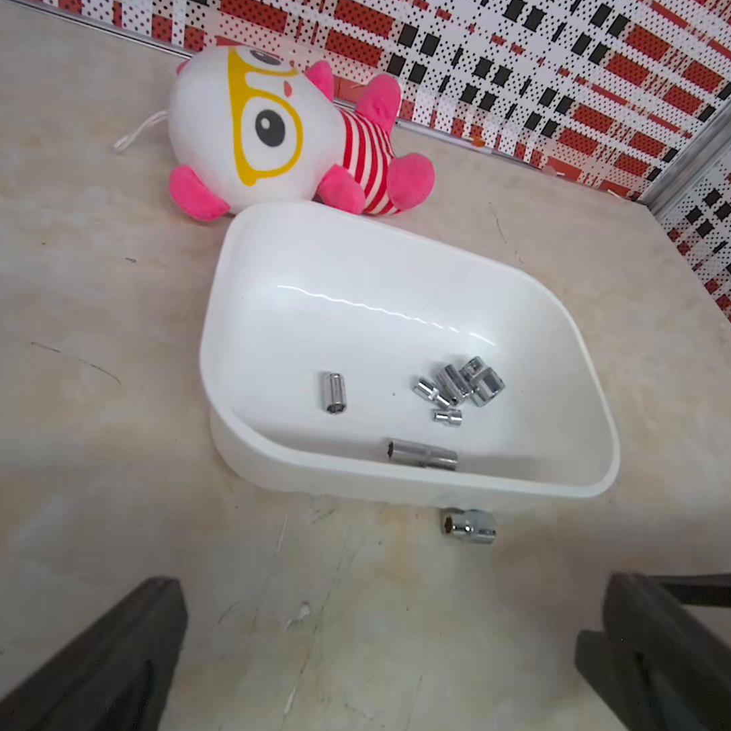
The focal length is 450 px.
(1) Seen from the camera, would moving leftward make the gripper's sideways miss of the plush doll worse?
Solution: no
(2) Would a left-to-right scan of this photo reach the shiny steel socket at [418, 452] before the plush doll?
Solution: no
